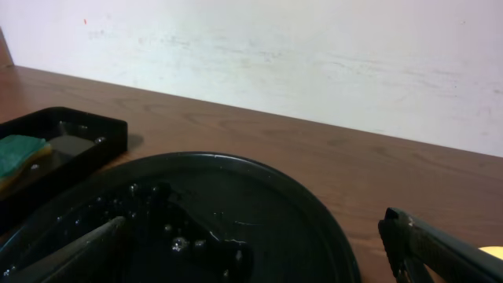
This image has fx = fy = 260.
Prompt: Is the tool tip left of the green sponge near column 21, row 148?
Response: no

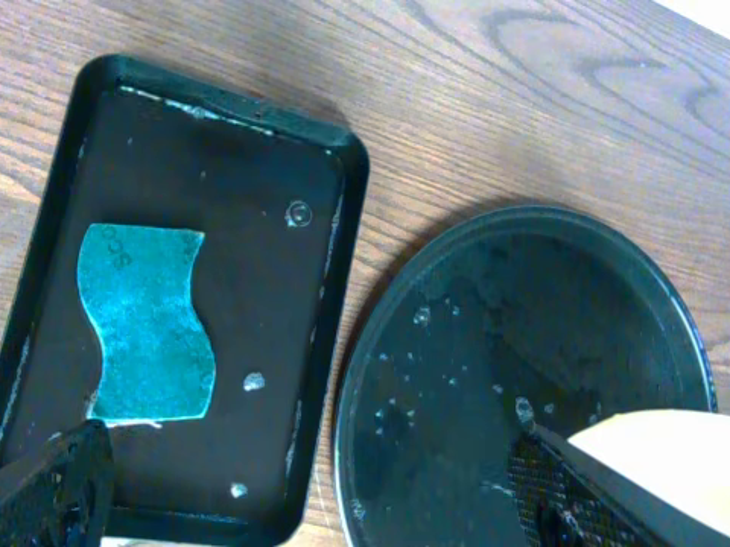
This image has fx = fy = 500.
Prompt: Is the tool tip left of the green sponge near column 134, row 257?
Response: no

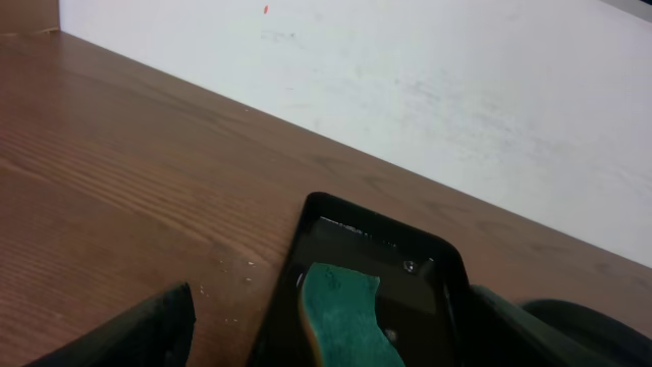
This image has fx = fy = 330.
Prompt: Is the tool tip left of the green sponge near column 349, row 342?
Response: yes

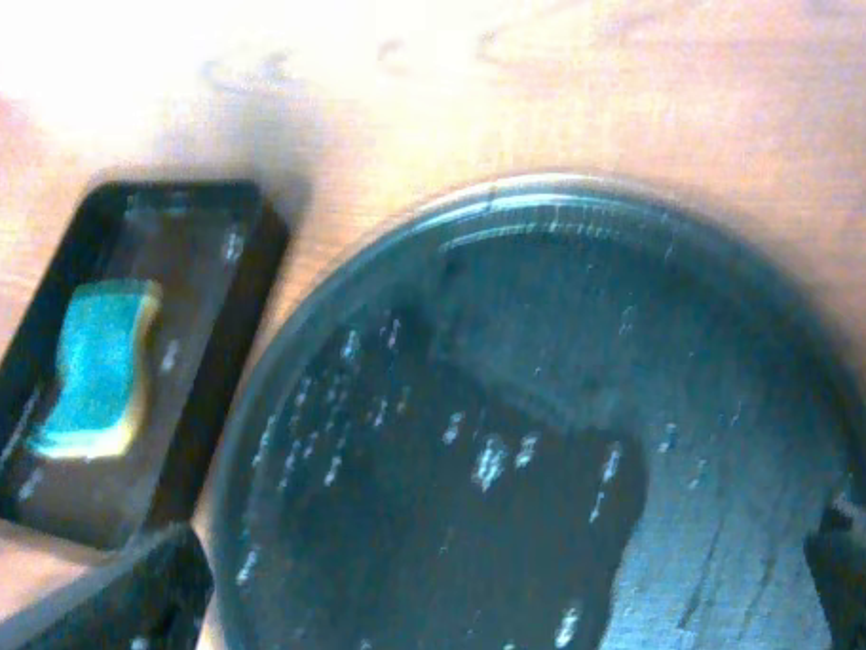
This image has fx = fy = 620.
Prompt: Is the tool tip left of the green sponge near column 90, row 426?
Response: no

